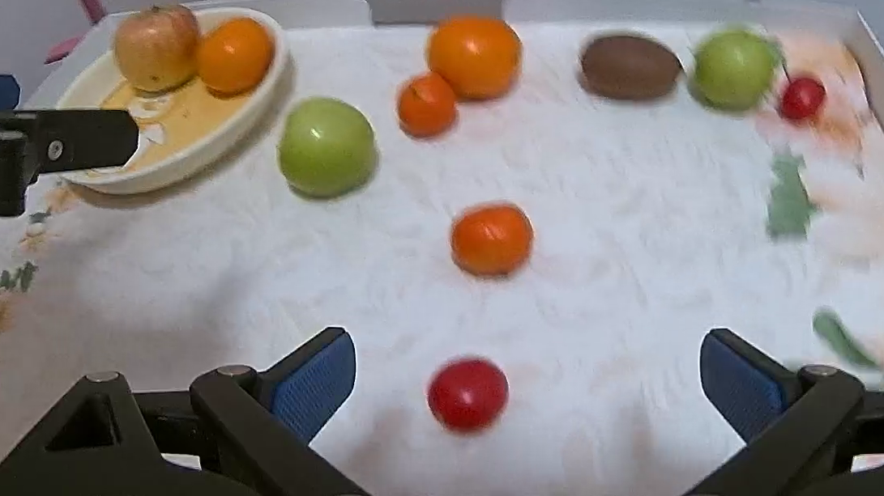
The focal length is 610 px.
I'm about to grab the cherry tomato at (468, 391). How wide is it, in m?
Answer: Just about 0.032 m.
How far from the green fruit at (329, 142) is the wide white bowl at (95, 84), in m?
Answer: They're about 0.264 m apart.
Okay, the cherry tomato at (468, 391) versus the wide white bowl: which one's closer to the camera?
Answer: the cherry tomato
